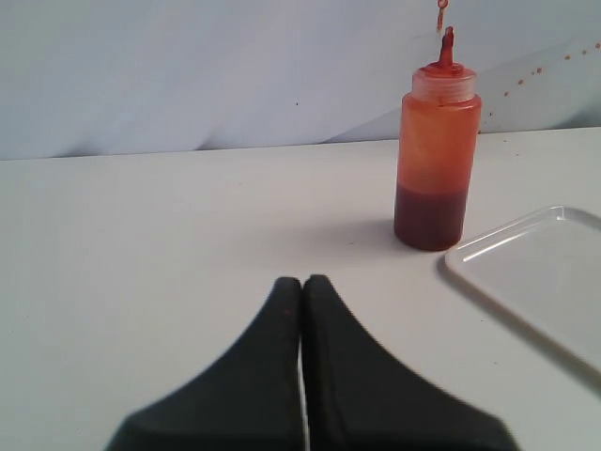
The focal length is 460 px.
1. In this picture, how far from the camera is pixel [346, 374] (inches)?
The camera is 2.8 in from pixel [346, 374].
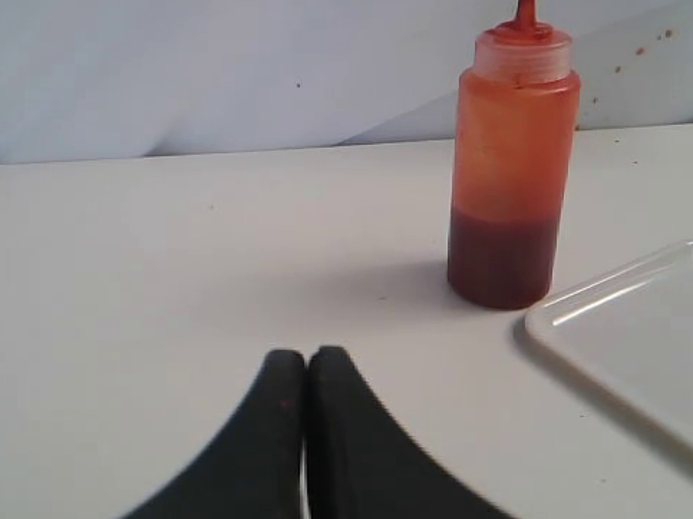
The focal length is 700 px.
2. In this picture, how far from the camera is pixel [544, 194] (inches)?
The camera is 17.0 in from pixel [544, 194].
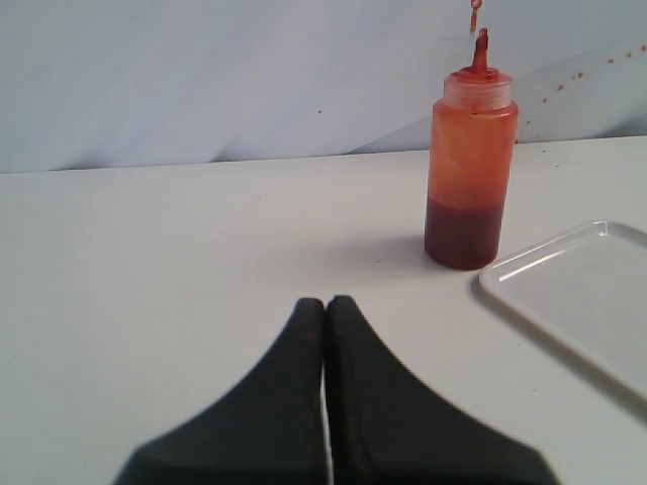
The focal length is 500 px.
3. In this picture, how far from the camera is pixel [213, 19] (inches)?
The camera is 23.4 in from pixel [213, 19].
